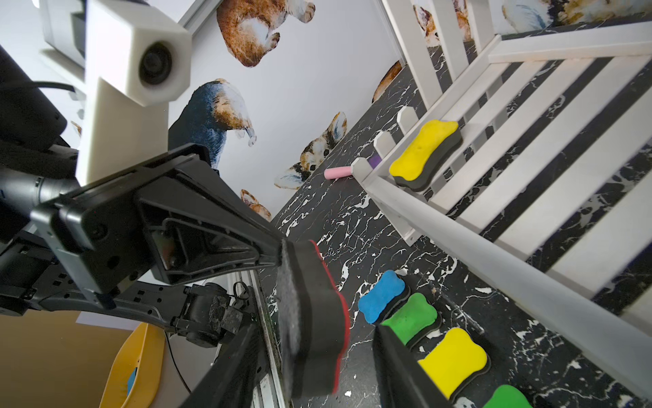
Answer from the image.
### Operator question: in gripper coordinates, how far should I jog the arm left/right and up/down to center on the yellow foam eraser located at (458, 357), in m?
right: 0.14 m, down: 0.14 m

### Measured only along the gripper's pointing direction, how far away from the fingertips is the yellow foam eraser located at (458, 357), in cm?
8 cm

